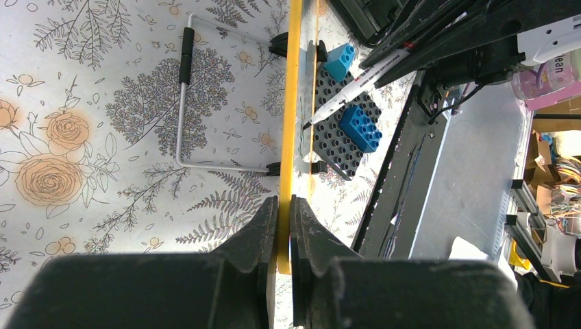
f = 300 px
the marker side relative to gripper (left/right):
Right
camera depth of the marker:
188 mm
